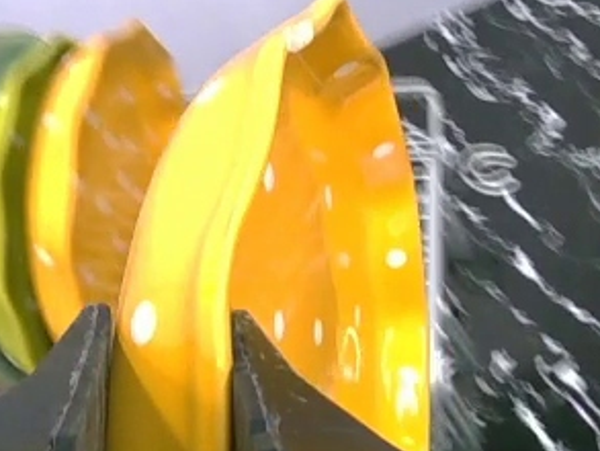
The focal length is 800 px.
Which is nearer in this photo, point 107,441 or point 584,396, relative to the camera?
point 107,441

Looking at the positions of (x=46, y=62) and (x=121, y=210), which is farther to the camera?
(x=121, y=210)

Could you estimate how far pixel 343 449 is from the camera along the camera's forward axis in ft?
0.264

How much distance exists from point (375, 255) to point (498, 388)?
0.397m

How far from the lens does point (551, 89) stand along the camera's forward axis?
0.855m

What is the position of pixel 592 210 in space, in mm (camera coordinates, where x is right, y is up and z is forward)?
(254, 14, 741)

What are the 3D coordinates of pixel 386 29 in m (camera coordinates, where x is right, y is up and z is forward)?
(0.096, 0.224, 0.933)

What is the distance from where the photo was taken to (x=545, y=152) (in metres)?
0.795

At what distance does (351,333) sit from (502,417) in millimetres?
385

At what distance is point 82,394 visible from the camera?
95 millimetres

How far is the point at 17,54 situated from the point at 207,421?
329 mm

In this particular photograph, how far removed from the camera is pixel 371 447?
0.271ft

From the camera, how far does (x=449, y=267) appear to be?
716mm

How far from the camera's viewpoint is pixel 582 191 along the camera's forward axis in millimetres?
757

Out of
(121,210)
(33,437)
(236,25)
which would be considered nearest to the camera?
(33,437)

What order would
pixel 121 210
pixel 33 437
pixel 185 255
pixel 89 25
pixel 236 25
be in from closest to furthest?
pixel 33 437 < pixel 185 255 < pixel 121 210 < pixel 89 25 < pixel 236 25

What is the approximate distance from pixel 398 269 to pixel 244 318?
0.153 meters

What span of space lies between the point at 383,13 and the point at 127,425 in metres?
0.849

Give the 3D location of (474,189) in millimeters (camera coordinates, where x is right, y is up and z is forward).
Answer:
(159, 34, 775)

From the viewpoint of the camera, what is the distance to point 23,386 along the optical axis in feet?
0.313

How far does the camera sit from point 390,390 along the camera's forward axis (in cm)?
28.1

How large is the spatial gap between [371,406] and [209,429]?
166 millimetres

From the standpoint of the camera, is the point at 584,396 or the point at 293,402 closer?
the point at 293,402
